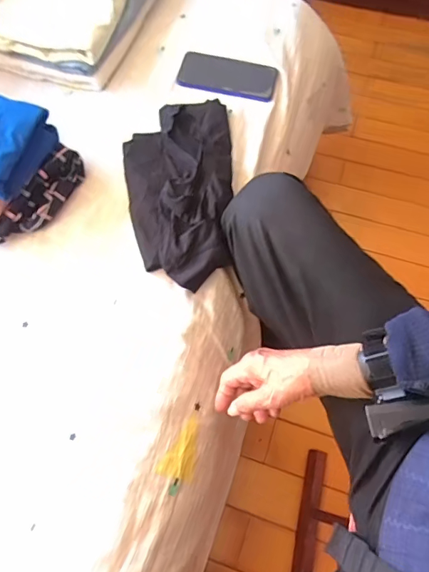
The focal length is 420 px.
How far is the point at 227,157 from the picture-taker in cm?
60.6

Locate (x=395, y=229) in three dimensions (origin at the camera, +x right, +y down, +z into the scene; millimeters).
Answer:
(455, -143, 1066)

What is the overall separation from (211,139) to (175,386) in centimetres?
35.2

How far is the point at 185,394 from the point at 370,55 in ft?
4.351

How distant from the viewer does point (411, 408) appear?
15.48 inches

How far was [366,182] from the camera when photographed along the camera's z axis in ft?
3.681

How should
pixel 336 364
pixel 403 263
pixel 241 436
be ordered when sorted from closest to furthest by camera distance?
pixel 336 364 < pixel 241 436 < pixel 403 263

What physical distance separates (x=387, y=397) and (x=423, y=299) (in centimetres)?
61.8

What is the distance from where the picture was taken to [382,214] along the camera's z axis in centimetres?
108.4

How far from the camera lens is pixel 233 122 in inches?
25.93

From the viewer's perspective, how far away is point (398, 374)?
38.9 cm

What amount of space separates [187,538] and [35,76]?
29.88 inches

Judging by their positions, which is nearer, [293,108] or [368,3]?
[293,108]

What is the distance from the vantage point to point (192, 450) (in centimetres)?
50.0

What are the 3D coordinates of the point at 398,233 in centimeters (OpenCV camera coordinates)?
(46.1, -13.1, 106.1)

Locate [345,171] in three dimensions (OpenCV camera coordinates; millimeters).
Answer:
(351, -307, 1137)

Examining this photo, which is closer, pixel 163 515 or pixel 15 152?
pixel 163 515

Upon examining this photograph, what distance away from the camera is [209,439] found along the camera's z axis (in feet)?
1.688

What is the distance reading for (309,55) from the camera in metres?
0.782

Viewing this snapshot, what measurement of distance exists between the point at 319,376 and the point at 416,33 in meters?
1.525

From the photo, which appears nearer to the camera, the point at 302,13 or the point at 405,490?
the point at 405,490

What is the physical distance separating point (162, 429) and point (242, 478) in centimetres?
39.3

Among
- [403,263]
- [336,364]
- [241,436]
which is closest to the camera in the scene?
[336,364]
